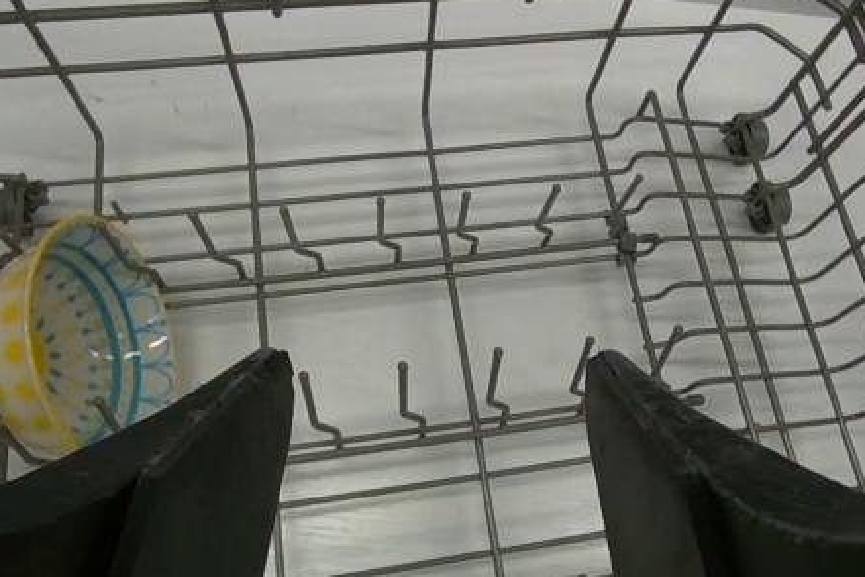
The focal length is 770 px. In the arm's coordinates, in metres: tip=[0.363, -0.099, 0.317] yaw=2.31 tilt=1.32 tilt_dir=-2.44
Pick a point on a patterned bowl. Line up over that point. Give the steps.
Patterned bowl: pixel (69, 326)
Where the gripper would land: (395, 528)
Error right in the picture ≈ -0.171 m
Error up in the picture ≈ 0.093 m
Picture right, in the arm's axes = (cos(yaw), sin(yaw)) = (cos(2.31), sin(2.31)) = (-0.674, 0.739)
Picture up, in the arm's axes = (-sin(yaw), cos(yaw)) = (-0.739, -0.674)
Move = error right × picture right + error up × picture up = -0.171 × (-0.674, 0.739) + 0.093 × (-0.739, -0.674) = (0.047, -0.189) m
Goal = tip + move = (0.363, -0.099) + (0.047, -0.189) = (0.410, -0.288) m
Distance to move = √(0.047² + (-0.189)²) = 0.195 m
Lined up already (within 0.02 m)? 0.195 ≥ 0.02, so no
